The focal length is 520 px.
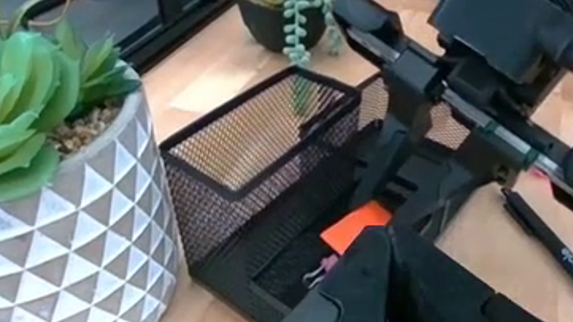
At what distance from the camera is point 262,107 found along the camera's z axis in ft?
0.975

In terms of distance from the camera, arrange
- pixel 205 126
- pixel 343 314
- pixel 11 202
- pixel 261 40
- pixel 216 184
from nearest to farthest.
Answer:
pixel 343 314 → pixel 11 202 → pixel 216 184 → pixel 205 126 → pixel 261 40

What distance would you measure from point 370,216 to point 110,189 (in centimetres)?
13.7

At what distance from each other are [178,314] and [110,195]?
105 mm

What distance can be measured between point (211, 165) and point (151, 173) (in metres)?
0.043

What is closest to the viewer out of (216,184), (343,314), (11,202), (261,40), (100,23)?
(343,314)

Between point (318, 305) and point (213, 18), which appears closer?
point (318, 305)

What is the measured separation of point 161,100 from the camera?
467mm

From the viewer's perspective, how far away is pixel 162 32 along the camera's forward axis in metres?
0.552

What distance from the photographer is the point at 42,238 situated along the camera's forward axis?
20.3 centimetres

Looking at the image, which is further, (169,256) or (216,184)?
(169,256)

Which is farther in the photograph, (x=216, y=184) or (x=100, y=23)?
(x=100, y=23)

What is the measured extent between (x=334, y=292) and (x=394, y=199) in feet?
0.797

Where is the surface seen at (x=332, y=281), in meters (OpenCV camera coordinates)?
(0.007, 0.018, 0.076)

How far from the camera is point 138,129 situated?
0.231 meters

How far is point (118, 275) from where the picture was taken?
239 millimetres

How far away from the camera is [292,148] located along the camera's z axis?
0.243m

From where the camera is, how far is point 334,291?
7.3cm

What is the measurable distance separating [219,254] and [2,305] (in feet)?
0.355

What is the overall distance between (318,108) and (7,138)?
6.68 inches

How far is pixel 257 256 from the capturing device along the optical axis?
299mm

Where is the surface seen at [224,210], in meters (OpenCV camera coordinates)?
(-0.028, 0.022, 0.236)

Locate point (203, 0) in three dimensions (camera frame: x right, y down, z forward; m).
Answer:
(-0.095, -0.186, 0.604)
